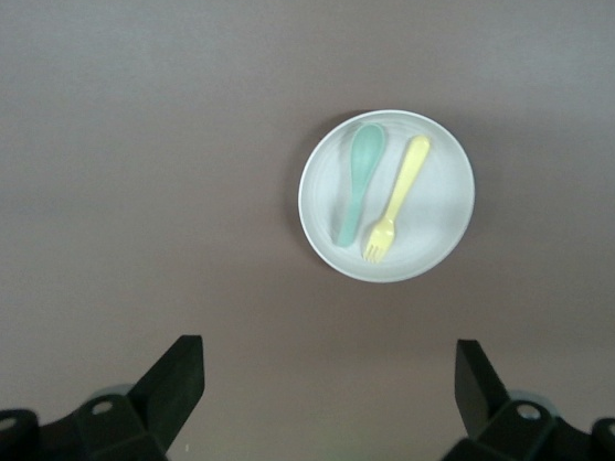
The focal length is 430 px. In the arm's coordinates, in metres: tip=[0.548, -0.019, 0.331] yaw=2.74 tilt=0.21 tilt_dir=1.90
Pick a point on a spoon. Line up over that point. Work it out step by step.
Spoon: at (369, 139)
Where the gripper would land: (305, 189)
Offset right in the image: about 0.071 m
Offset up in the image: about 0.052 m
Image right, in the arm's axes = (cos(yaw), sin(yaw)) = (cos(2.74), sin(2.74)) = (-0.920, 0.391)
Image up, in the arm's axes = (-sin(yaw), cos(yaw)) = (-0.391, -0.920)
Move = offset right * image right + offset up * image up = 0.071 * (-0.920, 0.391) + 0.052 * (-0.391, -0.920) = (-0.086, -0.020) m
Target = tip + move = (0.548, -0.019) + (-0.086, -0.020) = (0.462, -0.039) m
Distance to move = sqrt((-0.086)^2 + (-0.020)^2) = 0.088 m
Already lined up (within 0.02 m)? 0.088 >= 0.02, so no
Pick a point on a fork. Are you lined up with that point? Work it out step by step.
Fork: at (381, 238)
Where the gripper would land: (305, 189)
Offset right in the image: about 0.085 m
Offset up in the image: about -0.064 m
Image right, in the arm's axes = (cos(yaw), sin(yaw)) = (cos(2.74), sin(2.74)) = (-0.920, 0.391)
Image up, in the arm's axes = (-sin(yaw), cos(yaw)) = (-0.391, -0.920)
Move = offset right * image right + offset up * image up = 0.085 * (-0.920, 0.391) + (-0.064) * (-0.391, -0.920) = (-0.053, 0.092) m
Target = tip + move = (0.548, -0.019) + (-0.053, 0.092) = (0.495, 0.073) m
Distance to move = sqrt((-0.053)^2 + 0.092^2) = 0.106 m
Lined up (within 0.02 m)? 0.106 >= 0.02, so no
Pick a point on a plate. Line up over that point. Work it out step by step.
Plate: at (433, 220)
Where the gripper would land: (305, 189)
Offset right in the image: about 0.151 m
Offset up in the image: about -0.048 m
Image right, in the arm's axes = (cos(yaw), sin(yaw)) = (cos(2.74), sin(2.74)) = (-0.920, 0.391)
Image up, in the arm's axes = (-sin(yaw), cos(yaw)) = (-0.391, -0.920)
Move = offset right * image right + offset up * image up = 0.151 * (-0.920, 0.391) + (-0.048) * (-0.391, -0.920) = (-0.120, 0.103) m
Target = tip + move = (0.548, -0.019) + (-0.120, 0.103) = (0.428, 0.084) m
Distance to move = sqrt((-0.120)^2 + 0.103^2) = 0.158 m
Already lined up (within 0.02 m)? 0.158 >= 0.02, so no
